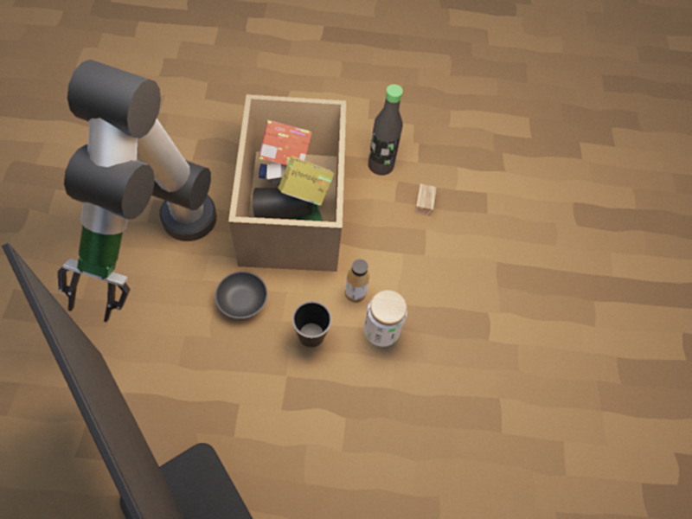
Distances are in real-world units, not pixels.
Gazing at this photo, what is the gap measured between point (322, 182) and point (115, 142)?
0.43 m

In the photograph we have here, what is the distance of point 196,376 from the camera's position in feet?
3.65

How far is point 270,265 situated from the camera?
1218mm

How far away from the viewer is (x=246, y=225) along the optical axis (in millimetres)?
1088

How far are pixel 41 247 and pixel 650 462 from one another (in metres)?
1.22

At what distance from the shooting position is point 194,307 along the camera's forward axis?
1179 mm

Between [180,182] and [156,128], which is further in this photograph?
[180,182]

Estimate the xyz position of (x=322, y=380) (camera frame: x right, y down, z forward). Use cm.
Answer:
(-4.4, 22.2, 112.5)

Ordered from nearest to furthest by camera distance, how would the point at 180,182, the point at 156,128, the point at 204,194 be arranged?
the point at 156,128
the point at 180,182
the point at 204,194

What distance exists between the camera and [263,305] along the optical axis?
116.1 cm

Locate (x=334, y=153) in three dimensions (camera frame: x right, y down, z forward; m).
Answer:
(-0.026, -0.236, 1.363)

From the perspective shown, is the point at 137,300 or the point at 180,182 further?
the point at 137,300

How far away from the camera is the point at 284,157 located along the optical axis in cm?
118.3

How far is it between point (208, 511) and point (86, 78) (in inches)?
27.18

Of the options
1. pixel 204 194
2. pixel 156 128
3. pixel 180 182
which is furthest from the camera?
pixel 204 194

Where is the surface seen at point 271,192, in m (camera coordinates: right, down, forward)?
(-0.149, -0.134, 1.219)

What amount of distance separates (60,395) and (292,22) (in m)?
1.05

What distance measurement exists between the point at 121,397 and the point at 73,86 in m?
0.46

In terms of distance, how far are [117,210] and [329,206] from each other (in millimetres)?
529

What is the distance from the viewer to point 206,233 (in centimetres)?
124.8

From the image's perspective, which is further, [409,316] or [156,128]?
[409,316]

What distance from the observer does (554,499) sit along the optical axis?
1050 millimetres

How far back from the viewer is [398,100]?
3.863ft
